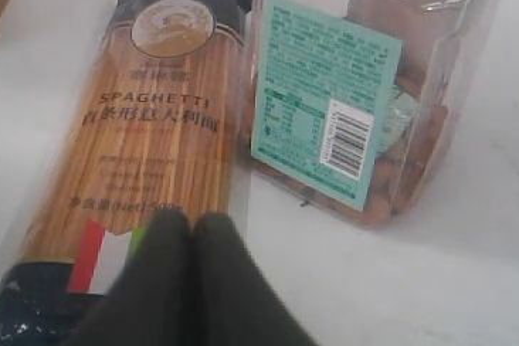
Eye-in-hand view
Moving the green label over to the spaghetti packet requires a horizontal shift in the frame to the left.
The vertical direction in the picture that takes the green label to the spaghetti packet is down.
